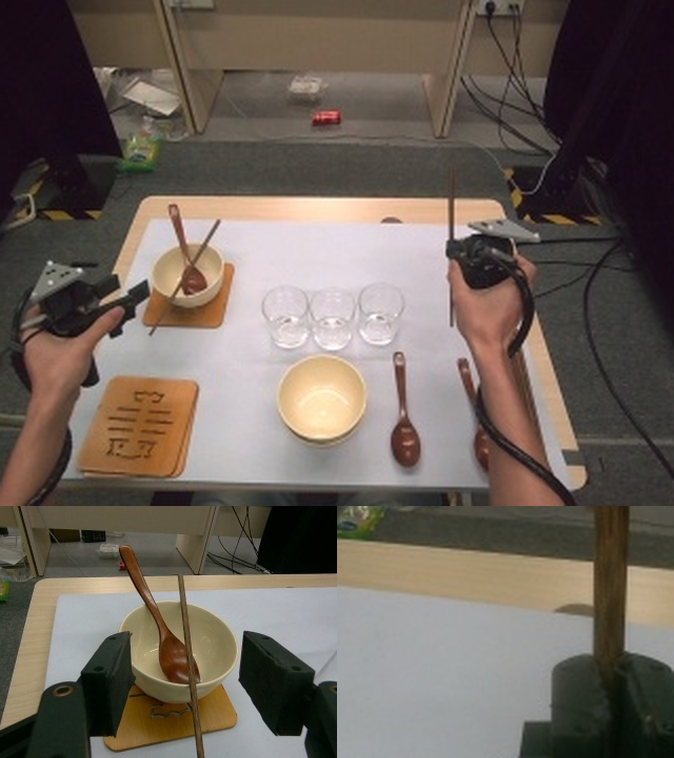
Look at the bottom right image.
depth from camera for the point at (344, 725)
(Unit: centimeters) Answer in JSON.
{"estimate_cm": 32.0}
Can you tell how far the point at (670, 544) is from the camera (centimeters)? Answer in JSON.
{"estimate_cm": 155.2}
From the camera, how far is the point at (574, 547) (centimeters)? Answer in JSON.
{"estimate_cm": 159.7}
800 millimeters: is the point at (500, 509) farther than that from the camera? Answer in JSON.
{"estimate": true}
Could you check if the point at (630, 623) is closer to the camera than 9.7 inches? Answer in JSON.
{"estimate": false}
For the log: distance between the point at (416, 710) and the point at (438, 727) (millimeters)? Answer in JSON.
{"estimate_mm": 23}
